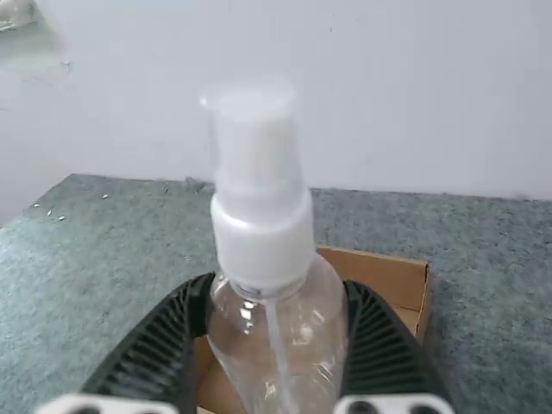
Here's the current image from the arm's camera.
From the look of it, the bottle @ 273,332 is 10.6 cm from the camera.
Between pixel 500,189 and pixel 102,170, the one lying at greater depth is pixel 102,170.
The 3D distance between pixel 539,157 and the bottle @ 273,332 comes to 41.4 cm.
From the viewpoint of this photo, pixel 39,318 is 43.8 cm away.
